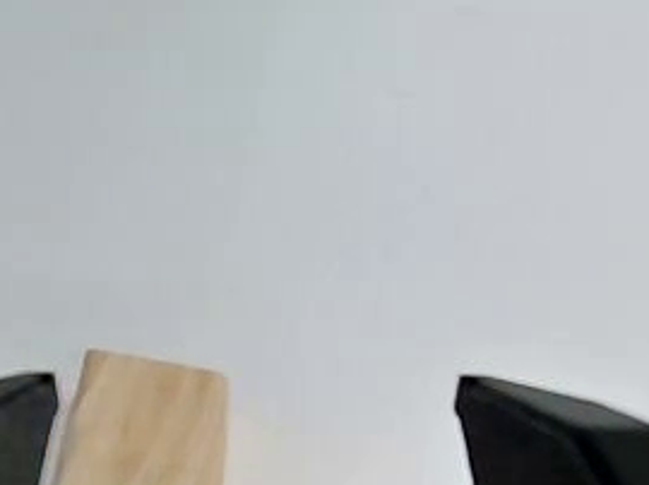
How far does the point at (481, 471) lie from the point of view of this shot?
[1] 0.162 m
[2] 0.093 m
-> 2
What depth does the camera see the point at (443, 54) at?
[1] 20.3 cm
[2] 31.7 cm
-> 2
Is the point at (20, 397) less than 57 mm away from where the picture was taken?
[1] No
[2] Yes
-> 1
